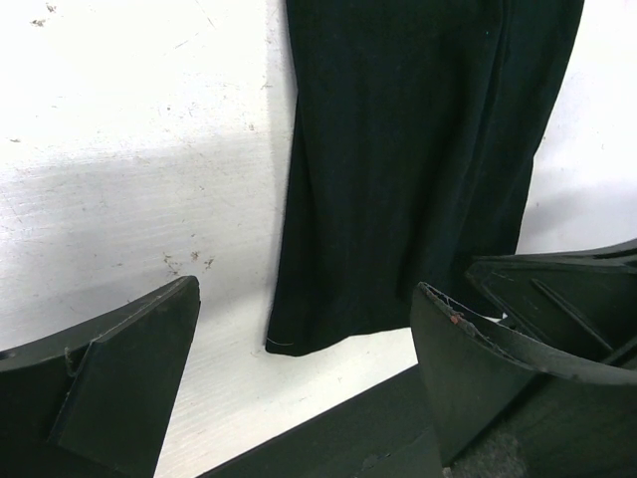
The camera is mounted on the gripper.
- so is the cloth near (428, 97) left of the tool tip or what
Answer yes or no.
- No
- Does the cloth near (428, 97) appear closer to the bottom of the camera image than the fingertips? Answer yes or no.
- No.
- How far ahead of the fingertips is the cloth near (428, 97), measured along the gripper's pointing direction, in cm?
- The cloth near (428, 97): 12.8 centimetres.
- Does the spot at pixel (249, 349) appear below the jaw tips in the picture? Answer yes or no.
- Yes.
